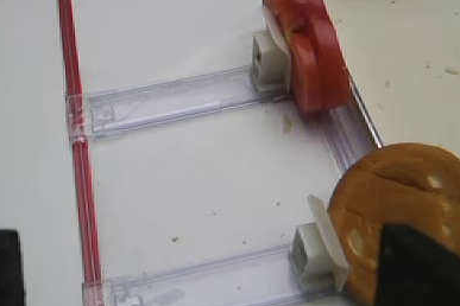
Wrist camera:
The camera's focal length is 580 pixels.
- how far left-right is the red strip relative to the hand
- left by 6.7 centimetres
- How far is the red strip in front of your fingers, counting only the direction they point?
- 21.8 centimetres
